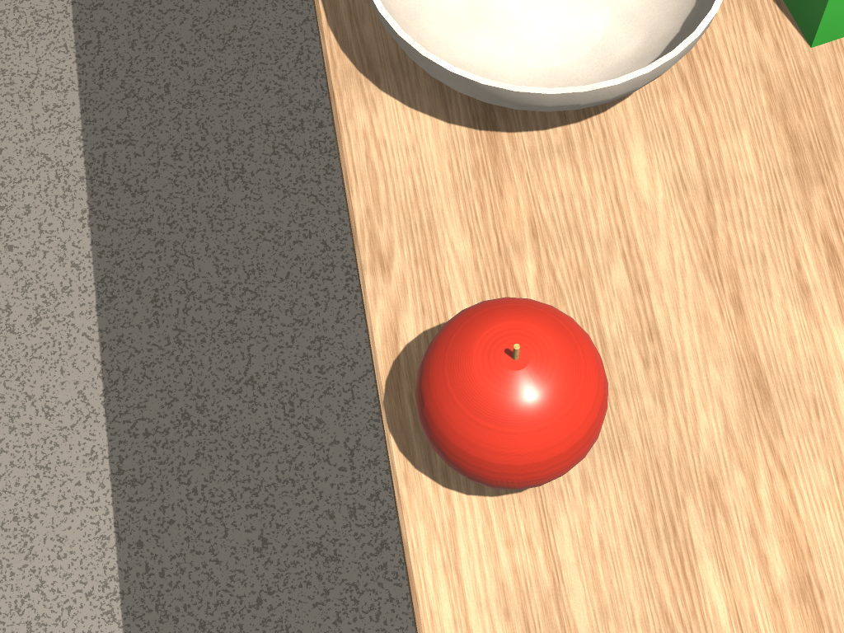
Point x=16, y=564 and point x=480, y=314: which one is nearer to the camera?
point x=480, y=314
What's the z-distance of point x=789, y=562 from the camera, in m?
0.658
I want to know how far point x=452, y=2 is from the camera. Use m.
0.775
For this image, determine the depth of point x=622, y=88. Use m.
0.696
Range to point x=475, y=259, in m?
0.720
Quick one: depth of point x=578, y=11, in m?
0.774
